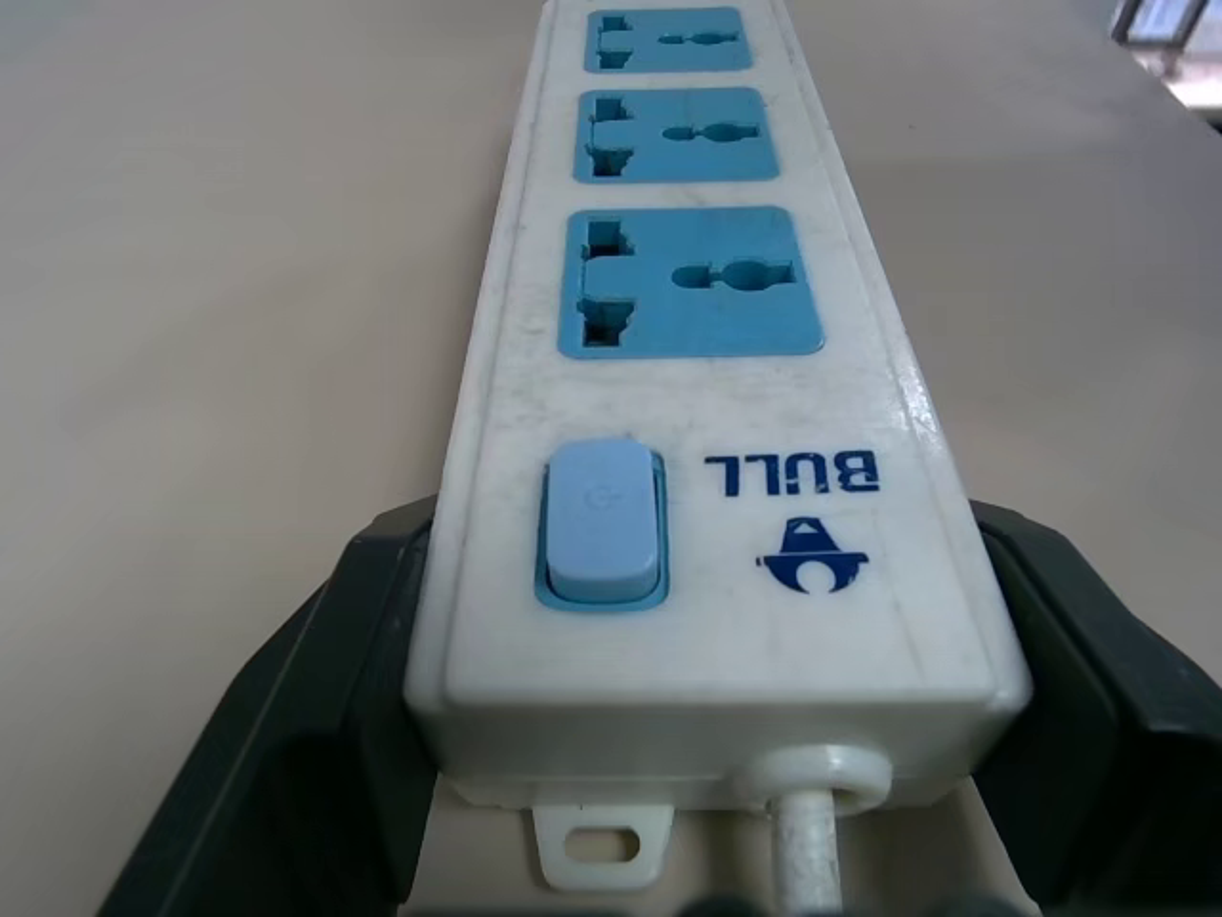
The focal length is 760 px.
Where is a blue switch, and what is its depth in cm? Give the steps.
Location: (602, 522)
Opposite edges: (545, 521), (657, 521)
Apparent size = 657 - 545 = 112 px
Real size ~ 1.1 cm
Distance = focal length * real size / apparent size = 760 * 1.1 / 112 = 7.5 cm
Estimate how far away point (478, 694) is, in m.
0.064
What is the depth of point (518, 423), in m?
0.082
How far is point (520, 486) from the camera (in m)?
0.077
